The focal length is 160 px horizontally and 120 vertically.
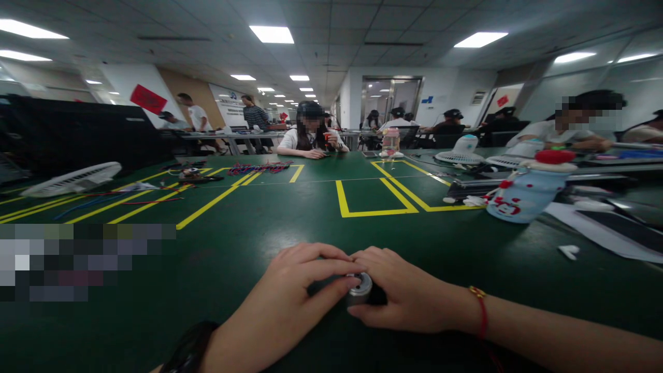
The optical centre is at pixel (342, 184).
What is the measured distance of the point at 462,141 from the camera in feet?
2.654

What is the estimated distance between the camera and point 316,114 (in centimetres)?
106.5

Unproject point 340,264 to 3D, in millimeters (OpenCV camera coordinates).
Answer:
(-2, 110, 166)

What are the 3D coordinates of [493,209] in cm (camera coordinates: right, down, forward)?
(34.5, 7.4, 36.8)

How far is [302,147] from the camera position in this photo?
117.5cm

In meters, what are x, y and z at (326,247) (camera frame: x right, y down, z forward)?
(-0.019, 0.095, 0.185)

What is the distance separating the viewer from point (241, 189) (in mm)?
553

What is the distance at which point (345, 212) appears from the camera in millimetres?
393

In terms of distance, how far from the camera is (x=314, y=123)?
49.89 inches

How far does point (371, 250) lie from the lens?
24.3cm

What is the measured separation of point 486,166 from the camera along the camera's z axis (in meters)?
0.660

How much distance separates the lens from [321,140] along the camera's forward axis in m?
1.233

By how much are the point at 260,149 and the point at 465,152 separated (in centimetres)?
418.9
